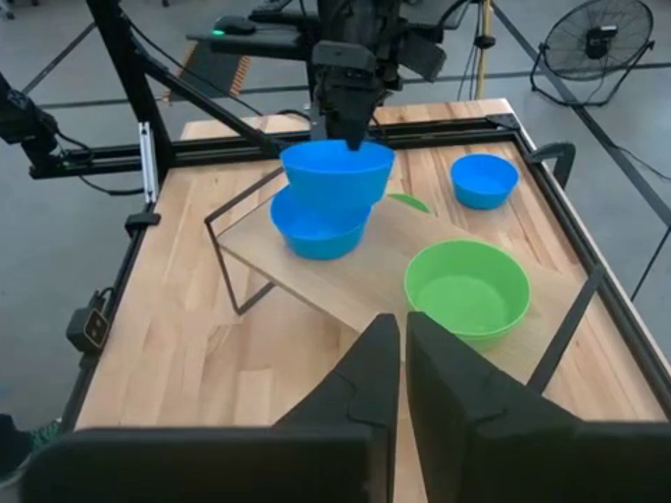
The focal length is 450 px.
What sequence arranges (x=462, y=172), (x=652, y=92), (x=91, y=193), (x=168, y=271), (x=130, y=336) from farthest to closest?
1. (x=652, y=92)
2. (x=91, y=193)
3. (x=462, y=172)
4. (x=168, y=271)
5. (x=130, y=336)

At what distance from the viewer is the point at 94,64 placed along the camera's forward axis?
349.4cm

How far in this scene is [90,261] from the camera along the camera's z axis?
1992mm

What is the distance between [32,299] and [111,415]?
1578 millimetres

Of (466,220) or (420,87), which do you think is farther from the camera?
(420,87)

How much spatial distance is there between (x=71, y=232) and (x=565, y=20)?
9.264 feet

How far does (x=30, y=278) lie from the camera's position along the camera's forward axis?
194.9cm

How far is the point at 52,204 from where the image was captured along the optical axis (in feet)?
7.581

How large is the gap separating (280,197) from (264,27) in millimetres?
947

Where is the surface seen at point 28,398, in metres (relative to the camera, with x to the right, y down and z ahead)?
(-1.016, 0.491, 1.549)

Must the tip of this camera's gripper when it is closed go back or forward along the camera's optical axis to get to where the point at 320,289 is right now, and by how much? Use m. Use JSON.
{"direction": "forward", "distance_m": 0.399}

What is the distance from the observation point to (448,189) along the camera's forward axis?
0.842m

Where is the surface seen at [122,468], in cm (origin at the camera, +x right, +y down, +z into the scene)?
(-1.7, 1.7, 3.6)

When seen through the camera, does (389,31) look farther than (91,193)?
No

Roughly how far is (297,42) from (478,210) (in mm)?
750

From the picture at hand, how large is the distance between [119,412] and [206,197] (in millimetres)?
431

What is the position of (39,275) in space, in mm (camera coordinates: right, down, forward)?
(-1234, 103, 1957)

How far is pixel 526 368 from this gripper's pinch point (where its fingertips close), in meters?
0.364

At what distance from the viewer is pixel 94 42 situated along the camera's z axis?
12.539 ft

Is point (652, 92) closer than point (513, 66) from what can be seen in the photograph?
Yes

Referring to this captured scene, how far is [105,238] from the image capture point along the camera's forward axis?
2.087 m

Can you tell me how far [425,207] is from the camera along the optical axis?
2.449ft

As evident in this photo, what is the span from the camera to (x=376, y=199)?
1.567ft

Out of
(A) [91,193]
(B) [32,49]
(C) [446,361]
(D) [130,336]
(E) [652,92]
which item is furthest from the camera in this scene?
(B) [32,49]

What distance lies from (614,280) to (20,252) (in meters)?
2.305

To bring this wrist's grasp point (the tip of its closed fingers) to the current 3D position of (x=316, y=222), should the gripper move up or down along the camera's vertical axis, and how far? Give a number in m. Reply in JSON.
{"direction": "up", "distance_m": 0.054}

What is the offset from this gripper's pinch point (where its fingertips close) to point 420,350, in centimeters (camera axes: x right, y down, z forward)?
(-0.1, 0.0, -2.3)
